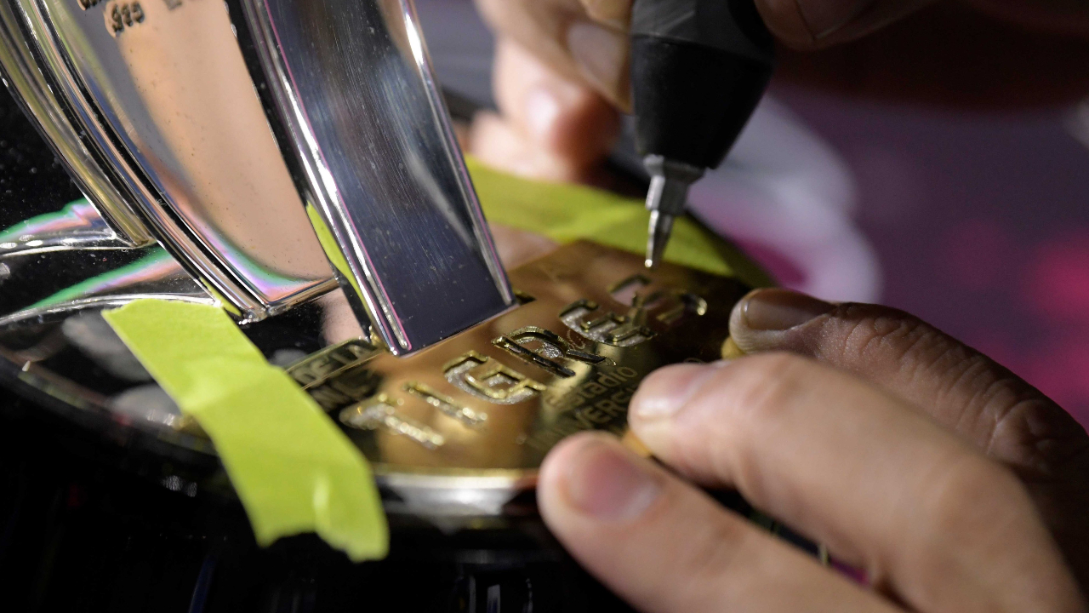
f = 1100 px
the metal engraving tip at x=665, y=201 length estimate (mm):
20
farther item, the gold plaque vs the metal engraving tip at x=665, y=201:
metal engraving tip
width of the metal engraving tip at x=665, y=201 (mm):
7
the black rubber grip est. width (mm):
21
